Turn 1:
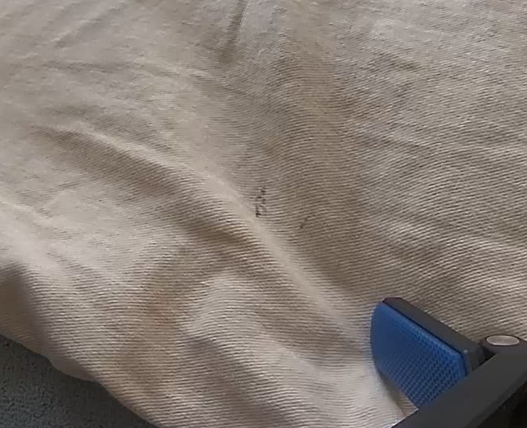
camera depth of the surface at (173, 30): 19.0 cm.
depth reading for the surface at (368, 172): 16.4 cm.
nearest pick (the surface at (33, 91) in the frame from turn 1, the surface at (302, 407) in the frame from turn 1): The surface at (302, 407) in the frame from turn 1.
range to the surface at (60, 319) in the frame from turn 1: 14.8 cm.
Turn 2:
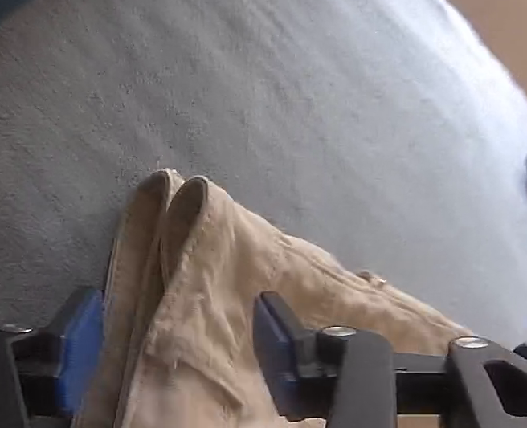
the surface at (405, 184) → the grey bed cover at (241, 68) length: 15.7 cm.
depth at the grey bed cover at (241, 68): 32.8 cm.
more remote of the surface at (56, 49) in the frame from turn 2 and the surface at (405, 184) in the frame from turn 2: The surface at (405, 184) in the frame from turn 2.
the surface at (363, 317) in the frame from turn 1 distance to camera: 15.1 cm.
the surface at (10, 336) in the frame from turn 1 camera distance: 15.5 cm.
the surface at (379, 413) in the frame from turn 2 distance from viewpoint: 8.4 cm.
